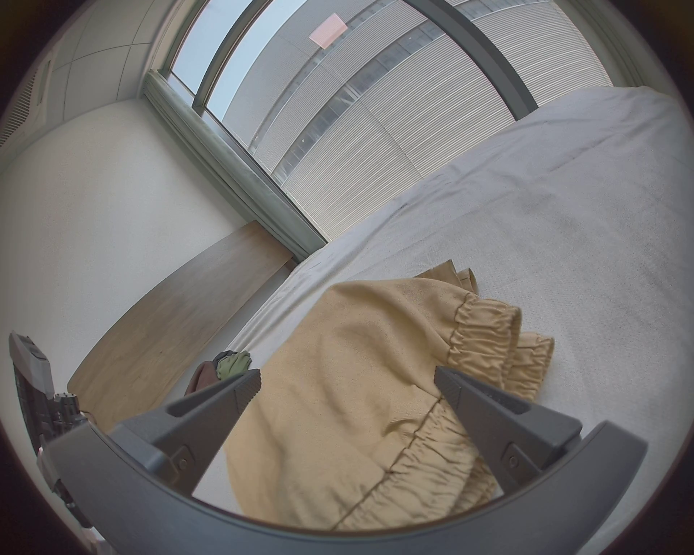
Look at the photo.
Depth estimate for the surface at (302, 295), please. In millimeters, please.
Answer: 488 mm.
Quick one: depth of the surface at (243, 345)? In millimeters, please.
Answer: 581 mm.
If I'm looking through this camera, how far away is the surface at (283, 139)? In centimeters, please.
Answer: 99.0 cm.
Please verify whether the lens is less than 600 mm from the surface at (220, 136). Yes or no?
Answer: No.
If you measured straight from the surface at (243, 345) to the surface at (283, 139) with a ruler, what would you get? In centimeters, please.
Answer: 118.8 cm.
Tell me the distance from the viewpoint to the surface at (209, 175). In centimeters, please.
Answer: 108.6 cm.
